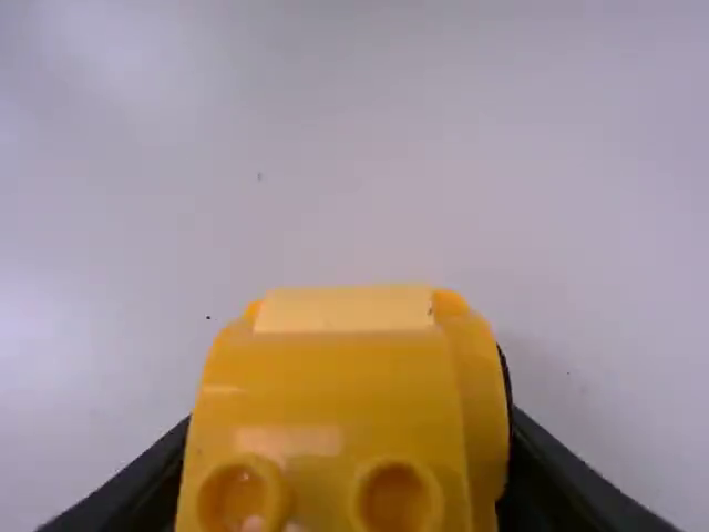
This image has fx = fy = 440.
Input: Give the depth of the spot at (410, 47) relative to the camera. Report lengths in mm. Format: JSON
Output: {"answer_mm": 163}
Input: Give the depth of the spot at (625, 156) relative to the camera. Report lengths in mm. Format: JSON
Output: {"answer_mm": 132}
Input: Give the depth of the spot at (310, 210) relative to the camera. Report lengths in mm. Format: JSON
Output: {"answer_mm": 135}
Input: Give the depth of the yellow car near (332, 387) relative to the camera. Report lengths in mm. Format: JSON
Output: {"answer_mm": 64}
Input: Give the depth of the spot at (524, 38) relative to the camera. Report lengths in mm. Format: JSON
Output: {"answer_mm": 159}
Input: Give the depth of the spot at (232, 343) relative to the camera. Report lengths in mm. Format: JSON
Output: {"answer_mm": 73}
